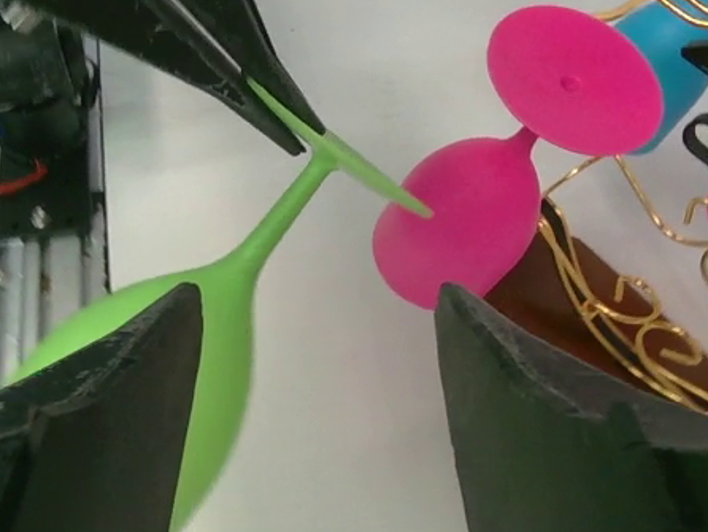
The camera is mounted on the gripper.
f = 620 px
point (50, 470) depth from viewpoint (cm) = 6.5
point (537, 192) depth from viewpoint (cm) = 31.9
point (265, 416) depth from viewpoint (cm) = 43.5
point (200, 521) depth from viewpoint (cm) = 39.6
